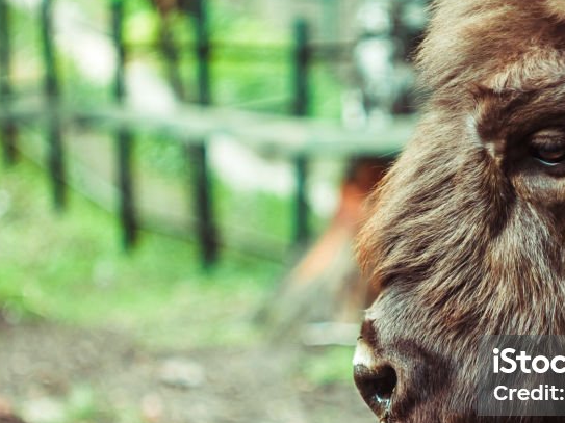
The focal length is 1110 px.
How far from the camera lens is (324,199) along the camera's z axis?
12.3 metres

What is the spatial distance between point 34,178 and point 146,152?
135 cm

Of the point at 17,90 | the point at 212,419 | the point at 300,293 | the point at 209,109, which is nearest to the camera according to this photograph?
the point at 212,419

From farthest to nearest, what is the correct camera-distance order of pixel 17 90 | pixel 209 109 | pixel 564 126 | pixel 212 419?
pixel 17 90 → pixel 209 109 → pixel 212 419 → pixel 564 126

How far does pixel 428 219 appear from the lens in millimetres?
2374

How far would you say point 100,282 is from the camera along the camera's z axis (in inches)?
401

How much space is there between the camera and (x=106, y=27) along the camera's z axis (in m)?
11.9

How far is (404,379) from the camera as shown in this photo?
233 cm

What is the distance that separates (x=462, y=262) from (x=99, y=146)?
10.1 metres

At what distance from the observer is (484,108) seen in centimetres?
230

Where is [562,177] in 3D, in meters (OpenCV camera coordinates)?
(0.57, -0.07, 2.23)

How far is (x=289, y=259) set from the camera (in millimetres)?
8790

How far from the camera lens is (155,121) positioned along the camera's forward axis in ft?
33.4

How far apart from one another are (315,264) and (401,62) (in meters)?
1.55

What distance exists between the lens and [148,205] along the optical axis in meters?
11.5

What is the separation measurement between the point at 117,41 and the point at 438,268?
8.89 metres

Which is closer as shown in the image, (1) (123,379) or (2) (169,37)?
(1) (123,379)

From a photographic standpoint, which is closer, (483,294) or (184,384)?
(483,294)

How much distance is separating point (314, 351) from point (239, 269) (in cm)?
309

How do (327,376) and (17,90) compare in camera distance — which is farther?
(17,90)

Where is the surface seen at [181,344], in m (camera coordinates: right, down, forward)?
(-0.69, 0.92, 7.68)

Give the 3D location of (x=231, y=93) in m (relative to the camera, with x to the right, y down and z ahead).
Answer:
(-0.52, -1.22, 11.59)

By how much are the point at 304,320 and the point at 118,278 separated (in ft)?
10.6
